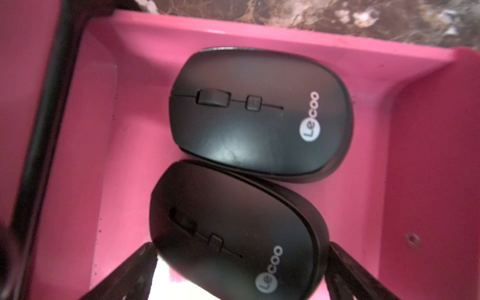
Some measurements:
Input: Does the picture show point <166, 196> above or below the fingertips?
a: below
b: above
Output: b: above
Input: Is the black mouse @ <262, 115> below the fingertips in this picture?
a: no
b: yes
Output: a: no
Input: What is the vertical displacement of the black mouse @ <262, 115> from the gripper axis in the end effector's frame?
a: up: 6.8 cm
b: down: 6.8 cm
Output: a: up: 6.8 cm
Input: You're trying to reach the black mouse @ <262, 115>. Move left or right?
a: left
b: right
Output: b: right
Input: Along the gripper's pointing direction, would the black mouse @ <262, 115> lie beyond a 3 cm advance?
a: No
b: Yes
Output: a: No
